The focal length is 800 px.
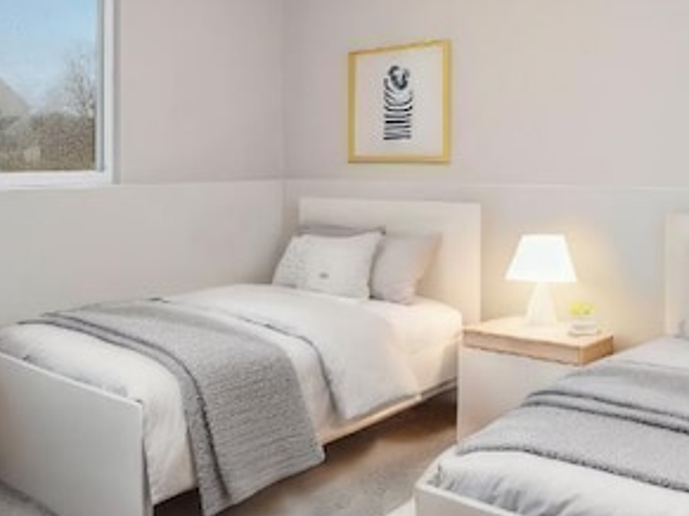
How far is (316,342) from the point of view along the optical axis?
325cm

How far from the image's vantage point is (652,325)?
3.49 metres

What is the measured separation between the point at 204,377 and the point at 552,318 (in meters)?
1.65

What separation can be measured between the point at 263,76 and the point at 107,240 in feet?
4.79

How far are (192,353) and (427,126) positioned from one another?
78.5 inches

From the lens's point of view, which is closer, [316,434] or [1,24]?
[316,434]

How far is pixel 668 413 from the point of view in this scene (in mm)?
2087

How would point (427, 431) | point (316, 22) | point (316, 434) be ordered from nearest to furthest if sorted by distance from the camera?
point (316, 434) → point (427, 431) → point (316, 22)

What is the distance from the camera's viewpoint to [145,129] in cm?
433

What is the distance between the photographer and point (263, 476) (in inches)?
112

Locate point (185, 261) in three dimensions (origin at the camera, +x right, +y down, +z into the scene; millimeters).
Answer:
(-848, 6, 4463)

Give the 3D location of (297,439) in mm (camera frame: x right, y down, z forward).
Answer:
(-159, 644, 2980)

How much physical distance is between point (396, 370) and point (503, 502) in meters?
1.61

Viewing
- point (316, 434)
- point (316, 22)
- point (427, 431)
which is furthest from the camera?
point (316, 22)

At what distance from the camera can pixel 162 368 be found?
2.84 m

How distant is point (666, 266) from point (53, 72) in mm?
3094

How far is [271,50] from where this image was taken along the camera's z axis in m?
4.92

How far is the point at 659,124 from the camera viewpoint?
345cm

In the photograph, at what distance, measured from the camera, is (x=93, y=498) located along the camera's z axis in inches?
110

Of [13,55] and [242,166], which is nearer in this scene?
[13,55]

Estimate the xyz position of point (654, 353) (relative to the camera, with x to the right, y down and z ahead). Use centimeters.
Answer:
(110, 34, 277)

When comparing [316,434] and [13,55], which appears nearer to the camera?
[316,434]

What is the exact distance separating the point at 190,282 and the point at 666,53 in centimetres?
274
